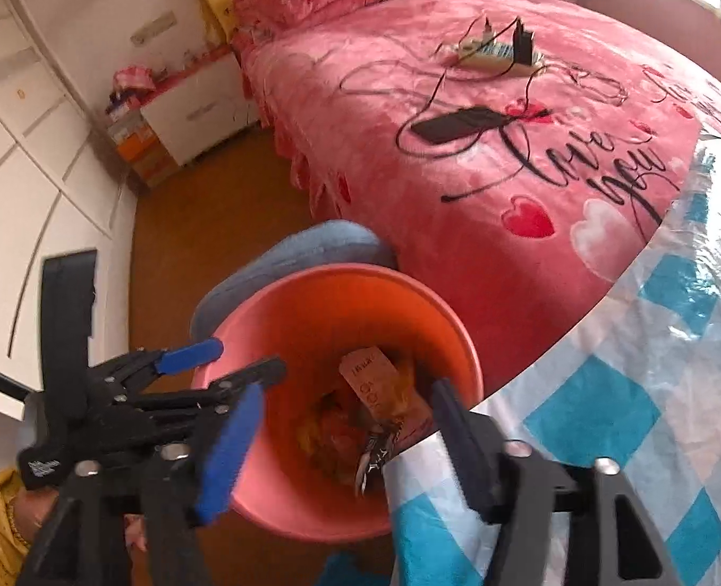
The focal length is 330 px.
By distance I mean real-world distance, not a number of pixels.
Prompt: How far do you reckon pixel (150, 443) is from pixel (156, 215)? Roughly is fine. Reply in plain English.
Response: distance from pixel (150, 443) to pixel (156, 215) is roughly 1587 millimetres

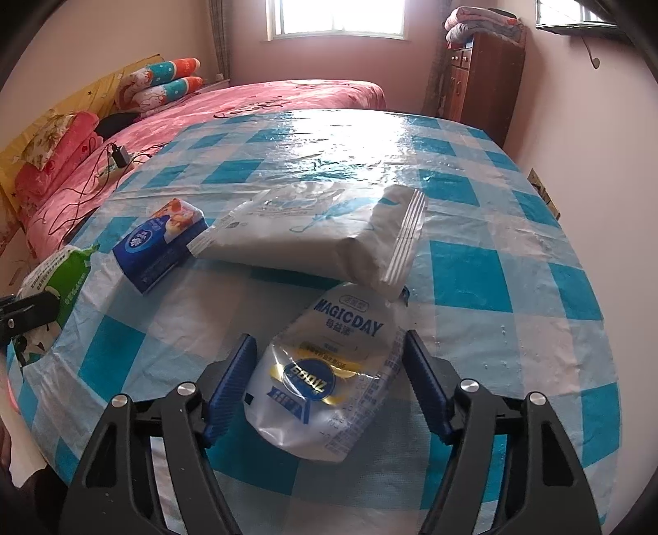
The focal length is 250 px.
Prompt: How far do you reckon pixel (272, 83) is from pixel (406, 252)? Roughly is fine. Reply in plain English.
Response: distance from pixel (272, 83) to pixel (406, 252) is roughly 1844 millimetres

